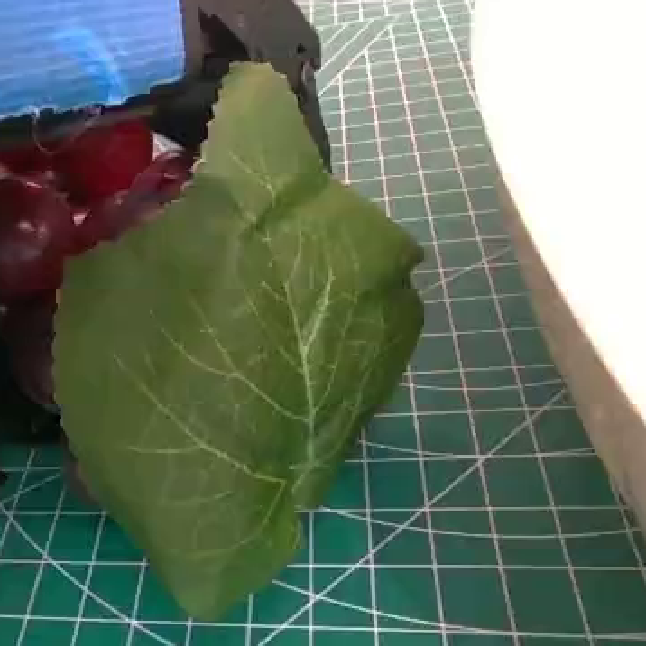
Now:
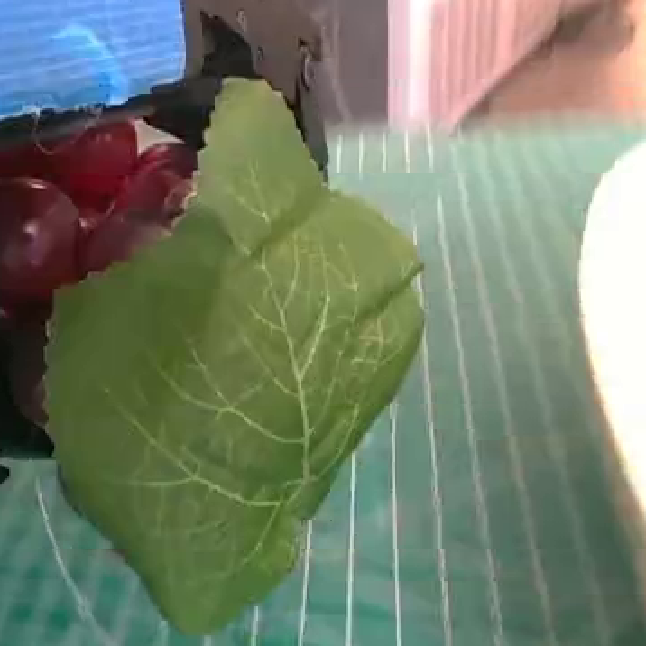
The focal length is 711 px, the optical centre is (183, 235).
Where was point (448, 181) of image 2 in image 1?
[403, 21]
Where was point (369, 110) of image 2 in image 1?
hidden
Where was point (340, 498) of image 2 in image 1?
hidden
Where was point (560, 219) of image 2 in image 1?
hidden
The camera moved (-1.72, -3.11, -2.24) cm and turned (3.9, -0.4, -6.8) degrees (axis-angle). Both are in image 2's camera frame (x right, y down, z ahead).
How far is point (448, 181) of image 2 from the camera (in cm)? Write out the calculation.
Same point in image 1: (403, 21)
Lens distortion: small
Without the rotation = (403, 21) rotated by (-3.9, 0.4, 6.8) degrees = (425, 99)
Disparity in y = 99 - 181 = -82 px
Pixels from centre = 99 - 235 = -136 px
Depth = (focal length × move down - pixels from centre × move ahead) / disparity = (711 × (-3.11) - (-136) × (-2.24)) / (-82) = (-2211.21 - 304.64) / (-82) = -2515.85 / (-82) = 30.7 cm
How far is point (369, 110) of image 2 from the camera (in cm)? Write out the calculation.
Same point in image 1: hidden, so can't triangulate
Estimated depth ≈ 196.3 cm
